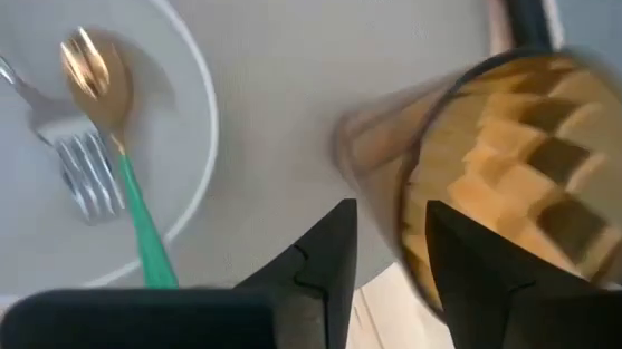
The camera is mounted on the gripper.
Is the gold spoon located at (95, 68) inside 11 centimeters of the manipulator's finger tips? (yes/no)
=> no
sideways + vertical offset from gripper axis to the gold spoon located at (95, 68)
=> 6.1 inches to the left / 1.1 inches up
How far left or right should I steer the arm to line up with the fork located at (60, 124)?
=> 6.7 inches to the left
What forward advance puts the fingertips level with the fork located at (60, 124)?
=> 3.6 inches
